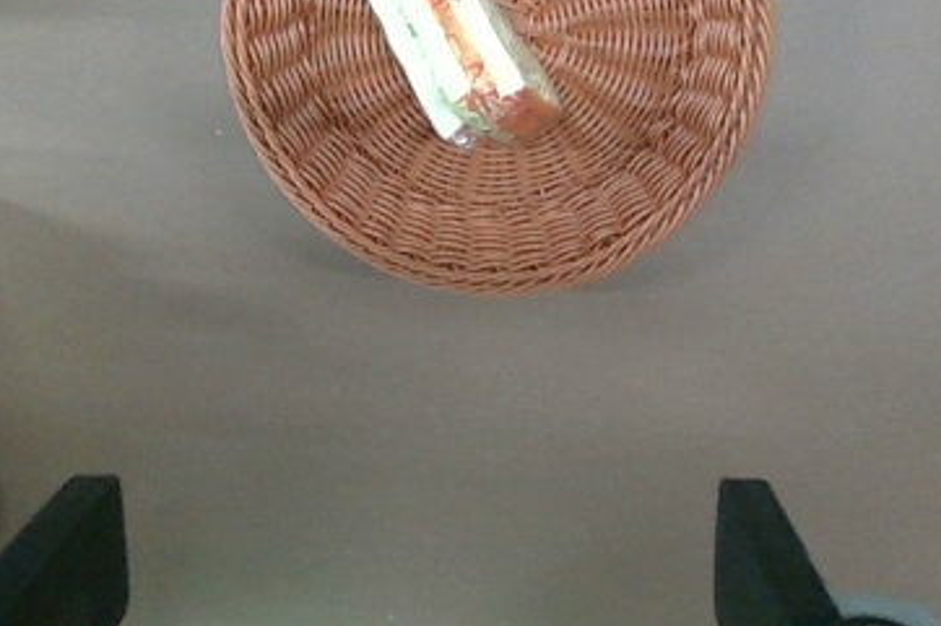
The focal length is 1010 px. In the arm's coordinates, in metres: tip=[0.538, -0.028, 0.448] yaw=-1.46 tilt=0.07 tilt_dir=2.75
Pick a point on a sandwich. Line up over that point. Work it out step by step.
Sandwich: pixel (453, 29)
Going straight down, the gripper lands at: (496, 128)
Offset right in the picture ≈ -0.021 m
Offset up in the picture ≈ 0.045 m
Picture right, in the arm's axes = (cos(yaw), sin(yaw)) = (cos(-1.46), sin(-1.46)) = (0.111, -0.994)
Picture up, in the arm's axes = (-sin(yaw), cos(yaw)) = (0.994, 0.111)
Move = offset right × picture right + offset up × picture up = -0.021 × (0.111, -0.994) + 0.045 × (0.994, 0.111) = (0.042, 0.026) m
Goal = tip + move = (0.538, -0.028) + (0.042, 0.026) = (0.580, -0.002) m
Distance to move = √(0.042² + 0.026²) = 0.049 m
Lined up to begin with (within 0.02 m)? 0.049 ≥ 0.02, so no
